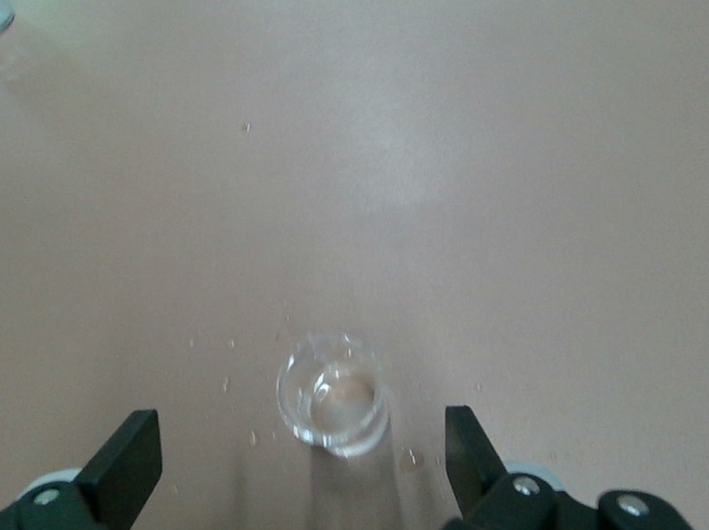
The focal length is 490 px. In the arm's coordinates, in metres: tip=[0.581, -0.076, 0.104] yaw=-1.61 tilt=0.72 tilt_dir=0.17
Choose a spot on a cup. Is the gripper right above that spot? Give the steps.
Cup: at (331, 405)
Going straight down, the gripper lands at: (354, 464)
Error right in the image ≈ -0.012 m
Error up in the image ≈ 0.032 m
Image right, in the arm's axes = (cos(yaw), sin(yaw)) = (cos(-1.61), sin(-1.61)) = (-0.039, -0.999)
Image up, in the arm's axes = (-sin(yaw), cos(yaw)) = (0.999, -0.039)
Move = error right × image right + error up × image up = -0.012 × (-0.039, -0.999) + 0.032 × (0.999, -0.039) = (0.032, 0.011) m
Goal = tip + move = (0.581, -0.076) + (0.032, 0.011) = (0.613, -0.065) m
Distance to move = √(0.032² + 0.011²) = 0.034 m
Lined up (within 0.02 m)? 0.034 ≥ 0.02, so no
